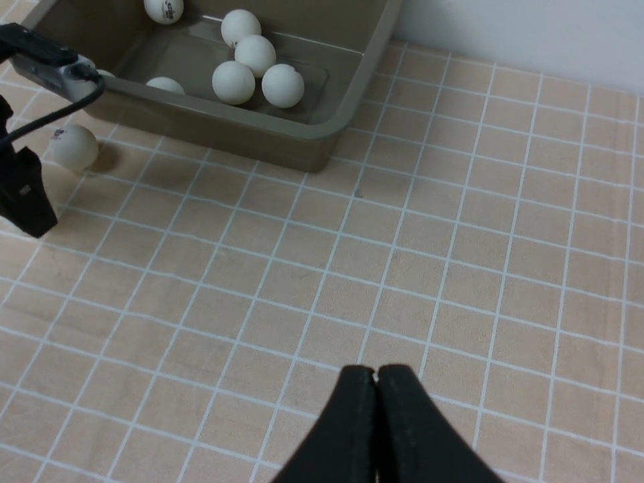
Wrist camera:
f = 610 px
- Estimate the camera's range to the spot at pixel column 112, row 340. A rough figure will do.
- About 19 in
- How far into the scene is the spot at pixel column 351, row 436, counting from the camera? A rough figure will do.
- About 3 in
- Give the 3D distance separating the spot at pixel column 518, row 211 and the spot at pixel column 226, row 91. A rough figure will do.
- About 11 in
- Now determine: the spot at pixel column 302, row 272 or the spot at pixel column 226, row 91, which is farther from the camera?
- The spot at pixel column 226, row 91
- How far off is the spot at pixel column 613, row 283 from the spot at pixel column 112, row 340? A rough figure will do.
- About 16 in
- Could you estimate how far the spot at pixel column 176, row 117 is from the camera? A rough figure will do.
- About 21 in
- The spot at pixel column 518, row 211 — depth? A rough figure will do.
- About 21 in
